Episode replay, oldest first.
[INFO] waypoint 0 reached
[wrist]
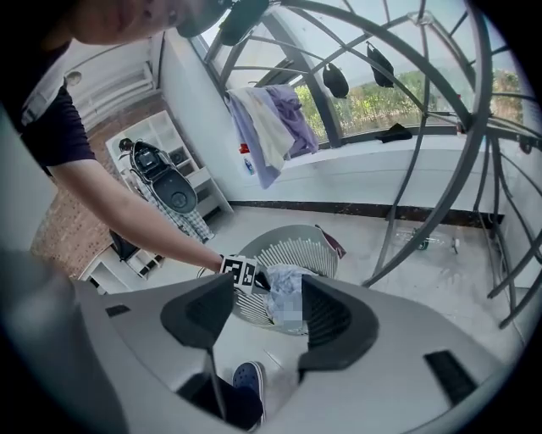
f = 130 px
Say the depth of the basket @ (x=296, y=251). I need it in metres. 0.504
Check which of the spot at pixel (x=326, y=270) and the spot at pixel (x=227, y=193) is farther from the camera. spot at pixel (x=227, y=193)
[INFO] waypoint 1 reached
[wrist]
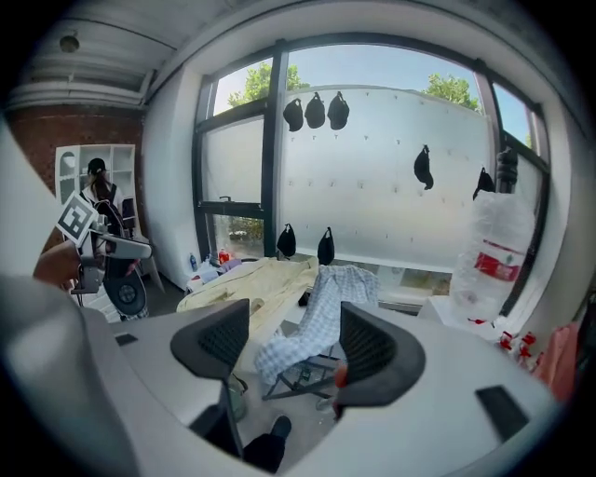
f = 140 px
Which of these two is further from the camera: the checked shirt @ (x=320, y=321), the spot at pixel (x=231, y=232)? spot at pixel (x=231, y=232)
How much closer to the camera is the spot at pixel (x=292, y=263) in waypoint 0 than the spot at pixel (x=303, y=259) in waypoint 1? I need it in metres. 0.598
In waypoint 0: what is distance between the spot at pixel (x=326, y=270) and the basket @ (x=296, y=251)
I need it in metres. 0.138
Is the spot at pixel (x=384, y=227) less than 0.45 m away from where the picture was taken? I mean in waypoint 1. no
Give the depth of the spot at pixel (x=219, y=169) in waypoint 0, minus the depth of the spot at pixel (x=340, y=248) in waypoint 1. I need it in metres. 0.639
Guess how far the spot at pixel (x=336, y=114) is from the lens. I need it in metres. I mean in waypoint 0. 0.709
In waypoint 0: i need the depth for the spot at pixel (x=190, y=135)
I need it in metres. 1.588
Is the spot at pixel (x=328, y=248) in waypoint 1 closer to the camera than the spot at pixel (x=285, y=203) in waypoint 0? yes
